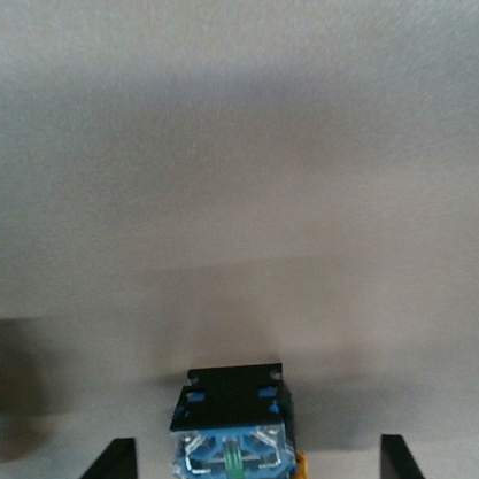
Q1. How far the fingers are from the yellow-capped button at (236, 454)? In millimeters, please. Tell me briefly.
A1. Right now, the yellow-capped button at (236, 454) is 36 mm from the gripper tips.

